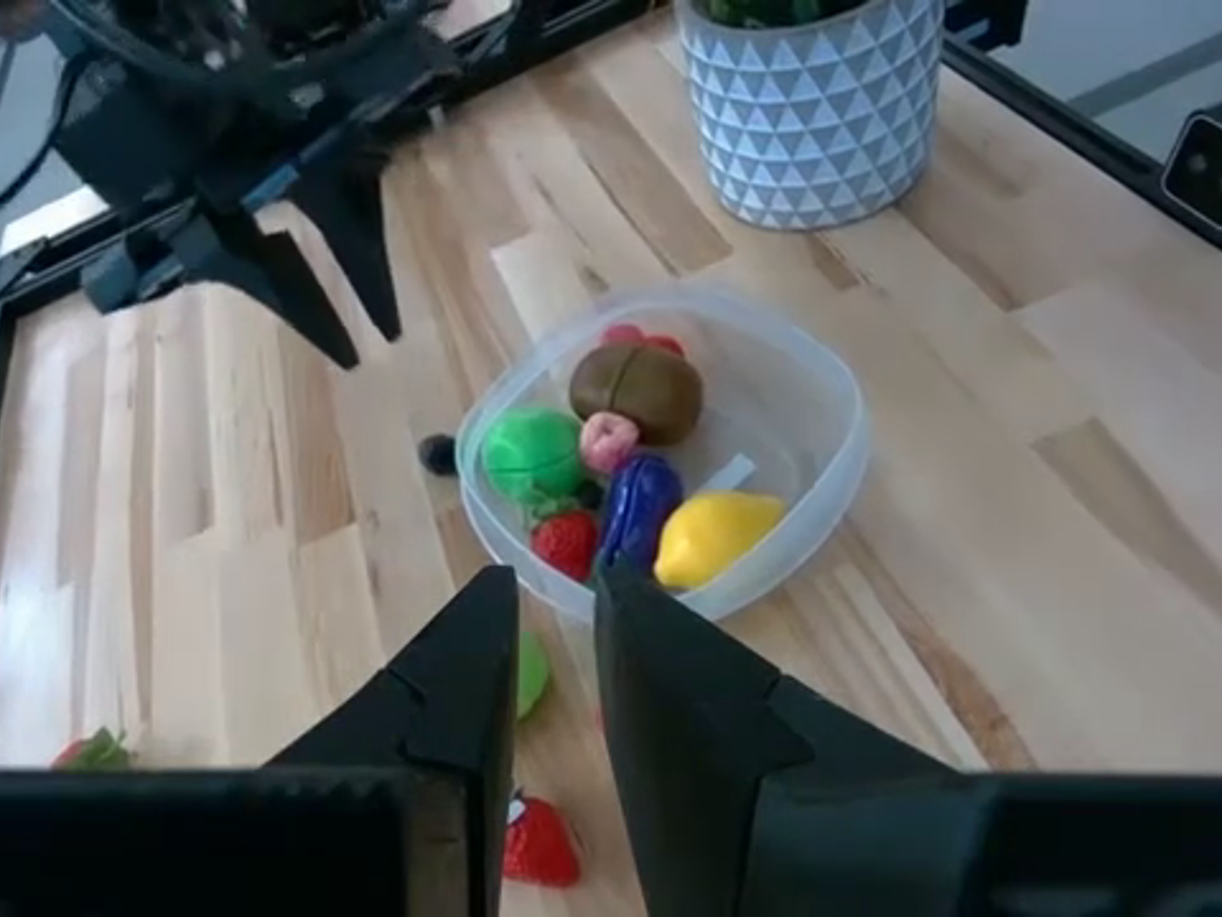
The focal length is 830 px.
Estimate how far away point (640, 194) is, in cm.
54.8
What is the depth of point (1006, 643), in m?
0.320
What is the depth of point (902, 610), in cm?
34.0
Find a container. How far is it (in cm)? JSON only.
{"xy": [785, 416], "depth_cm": 41.4}
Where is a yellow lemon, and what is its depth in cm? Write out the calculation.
Position in the image: (724, 520)
Edges: (686, 500), (735, 558)
Apparent span = √((735 − 686)² + (558 − 500)²) = 76 px
Actual span ≈ 3.2 cm
Depth = focal length × actual span / apparent span = 830 × 3.2 / 76 = 34.9 cm
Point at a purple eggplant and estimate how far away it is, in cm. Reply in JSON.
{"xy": [645, 492], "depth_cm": 36.6}
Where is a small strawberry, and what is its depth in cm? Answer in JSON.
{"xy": [543, 862], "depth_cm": 31.4}
